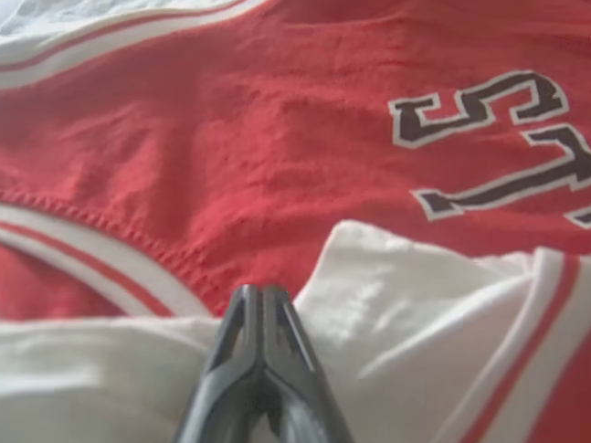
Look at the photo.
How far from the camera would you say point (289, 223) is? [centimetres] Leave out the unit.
12.3

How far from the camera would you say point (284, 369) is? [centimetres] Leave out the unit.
7.7

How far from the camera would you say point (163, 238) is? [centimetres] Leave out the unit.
12.2

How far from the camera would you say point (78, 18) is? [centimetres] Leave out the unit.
21.2

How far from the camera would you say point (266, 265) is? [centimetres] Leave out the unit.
11.6

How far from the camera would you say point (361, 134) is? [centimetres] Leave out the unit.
14.6

